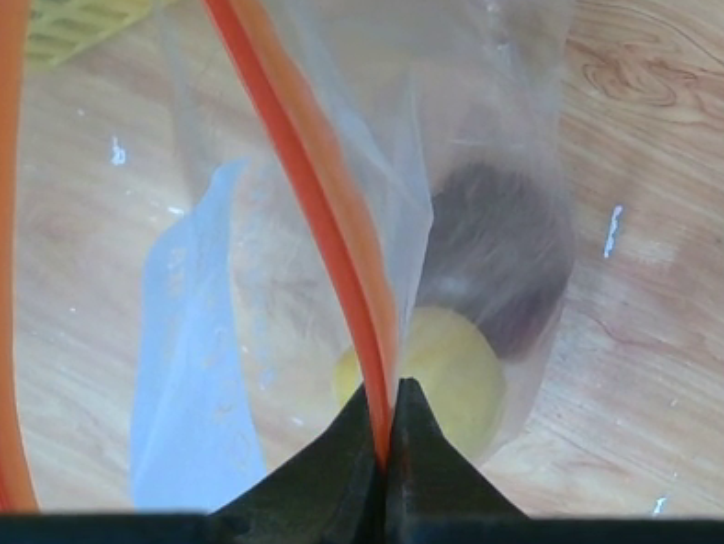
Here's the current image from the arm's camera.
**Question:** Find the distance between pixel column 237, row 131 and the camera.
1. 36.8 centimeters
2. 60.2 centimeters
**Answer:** 1

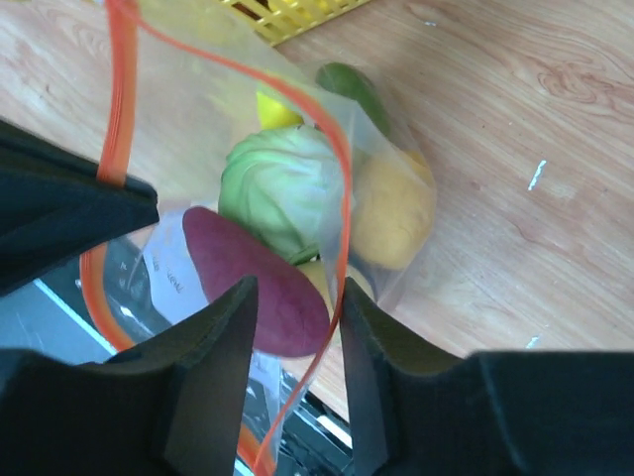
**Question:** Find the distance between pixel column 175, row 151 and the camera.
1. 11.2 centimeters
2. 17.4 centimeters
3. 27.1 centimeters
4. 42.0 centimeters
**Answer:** 4

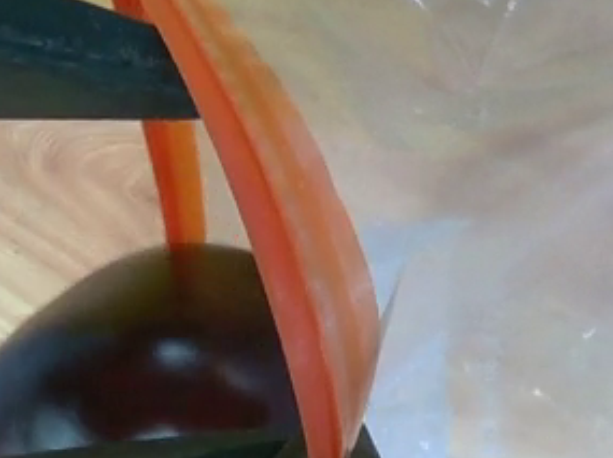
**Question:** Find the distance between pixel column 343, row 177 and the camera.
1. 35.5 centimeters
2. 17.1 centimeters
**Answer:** 1

